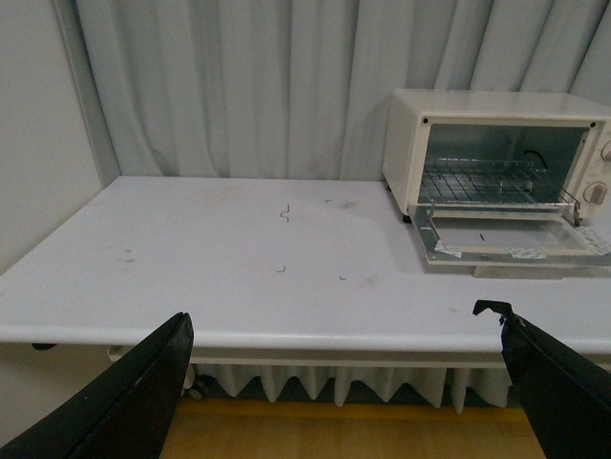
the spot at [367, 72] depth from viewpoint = 720 millimetres
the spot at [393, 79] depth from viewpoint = 729 millimetres
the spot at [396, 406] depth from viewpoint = 995 millimetres
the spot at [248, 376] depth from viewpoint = 968 millimetres
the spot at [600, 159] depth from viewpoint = 599 millimetres
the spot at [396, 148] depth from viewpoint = 698 millimetres
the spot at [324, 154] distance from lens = 818 millimetres
